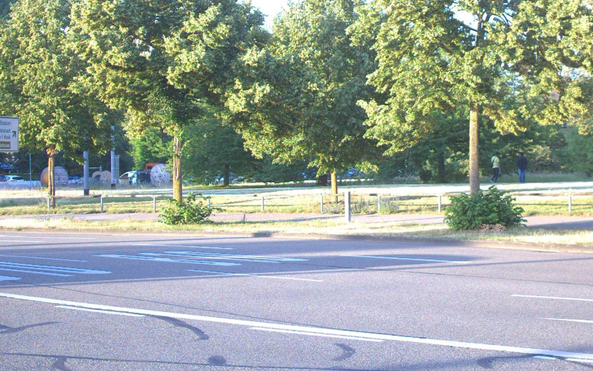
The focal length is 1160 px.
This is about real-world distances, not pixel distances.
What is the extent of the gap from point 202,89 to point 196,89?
1.64 meters

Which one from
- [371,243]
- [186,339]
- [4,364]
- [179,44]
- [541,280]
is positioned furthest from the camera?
[179,44]

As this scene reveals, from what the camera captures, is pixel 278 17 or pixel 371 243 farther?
pixel 278 17

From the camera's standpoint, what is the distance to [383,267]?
761 inches

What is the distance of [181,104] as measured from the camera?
3453 cm

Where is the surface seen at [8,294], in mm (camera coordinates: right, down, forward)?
(-3630, 1366, 14670)

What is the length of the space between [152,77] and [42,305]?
70.1 ft

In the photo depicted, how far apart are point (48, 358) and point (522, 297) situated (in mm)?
6860

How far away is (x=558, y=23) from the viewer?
86.8 feet

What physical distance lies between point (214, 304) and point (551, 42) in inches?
630

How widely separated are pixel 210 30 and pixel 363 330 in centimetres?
2282

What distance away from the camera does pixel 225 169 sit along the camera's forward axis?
7991 centimetres

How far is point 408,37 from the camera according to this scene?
2785cm

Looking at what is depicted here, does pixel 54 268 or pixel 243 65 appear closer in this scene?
pixel 54 268

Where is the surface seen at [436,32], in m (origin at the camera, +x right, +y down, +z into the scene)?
(3.21, -3.47, 26.60)

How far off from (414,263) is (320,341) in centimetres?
965

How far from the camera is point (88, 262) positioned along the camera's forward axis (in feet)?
66.8

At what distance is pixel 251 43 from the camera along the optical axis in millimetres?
34410

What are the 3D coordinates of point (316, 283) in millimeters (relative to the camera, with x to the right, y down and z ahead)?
(275, 1357, 16174)

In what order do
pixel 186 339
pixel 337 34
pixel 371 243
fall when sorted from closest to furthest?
pixel 186 339 → pixel 371 243 → pixel 337 34

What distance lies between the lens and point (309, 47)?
4015cm

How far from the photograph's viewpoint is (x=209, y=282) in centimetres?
1632

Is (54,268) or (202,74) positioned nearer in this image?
(54,268)
